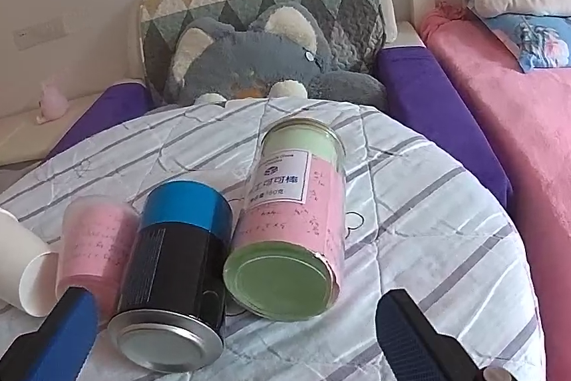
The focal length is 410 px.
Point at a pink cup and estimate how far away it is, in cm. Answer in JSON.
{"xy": [100, 227], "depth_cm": 27.3}
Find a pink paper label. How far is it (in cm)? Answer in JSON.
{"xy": [310, 221], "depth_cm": 22.0}
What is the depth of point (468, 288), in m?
0.218
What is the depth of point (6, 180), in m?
1.126
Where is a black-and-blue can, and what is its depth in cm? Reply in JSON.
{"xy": [166, 326], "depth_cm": 19.6}
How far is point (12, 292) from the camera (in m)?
0.262
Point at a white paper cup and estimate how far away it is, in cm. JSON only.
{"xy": [0, 257], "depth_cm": 27.1}
